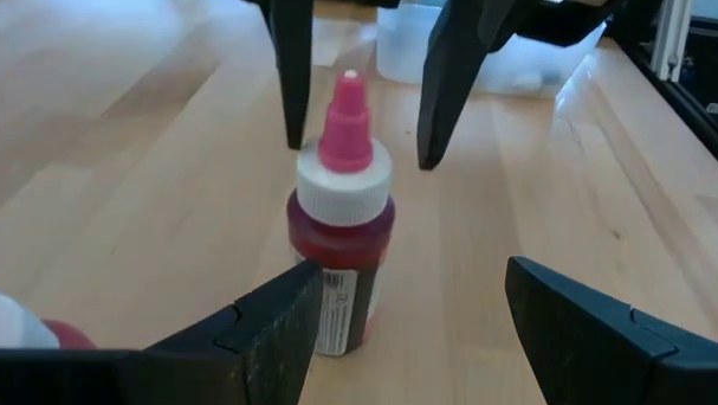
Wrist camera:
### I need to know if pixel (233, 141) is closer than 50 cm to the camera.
Yes

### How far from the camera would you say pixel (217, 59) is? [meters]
About 0.343 m

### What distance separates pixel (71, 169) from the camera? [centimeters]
About 23.1 cm

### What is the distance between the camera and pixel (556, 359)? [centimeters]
About 7.8 cm

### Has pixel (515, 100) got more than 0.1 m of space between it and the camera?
Yes

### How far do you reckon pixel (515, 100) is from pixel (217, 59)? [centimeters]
About 27.1 cm

